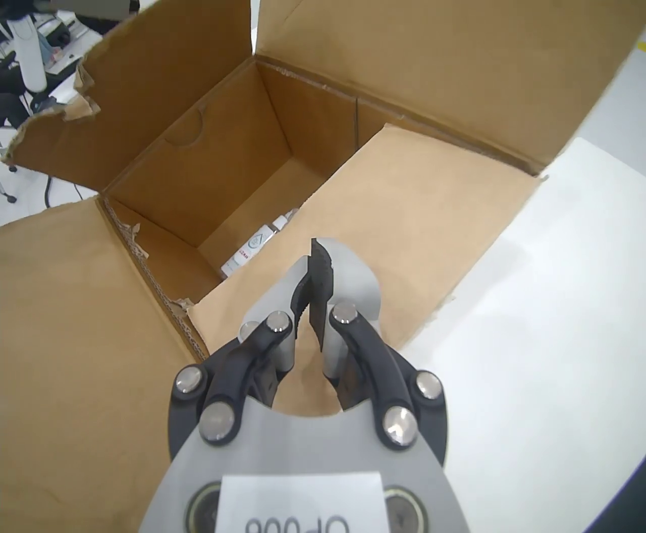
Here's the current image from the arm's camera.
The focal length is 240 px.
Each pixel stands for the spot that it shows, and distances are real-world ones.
1. how far away is the point at x=292, y=238 from the point at x=92, y=411
Use a full sentence.
Measured point to point, the point at x=92, y=411 and the point at x=292, y=238 are 6.2 inches apart.
2. Estimate depth: the point at x=236, y=214. Use a full sentence.
From the viewpoint of this photo, the point at x=236, y=214 is 14.8 inches away.
3. Estimate depth: the point at x=419, y=212. Use a full sentence.
The point at x=419, y=212 lies at roughly 6.2 inches from the camera.
4. which of the point at x=92, y=411 and the point at x=248, y=226 does the camera see from farther away
Use a full sentence.
Of the point at x=92, y=411 and the point at x=248, y=226, the more remote from the camera is the point at x=248, y=226.
5. Tell me the distance between the camera and the point at x=461, y=406. Use a full sentence.
The point at x=461, y=406 lies at roughly 9.4 inches from the camera.
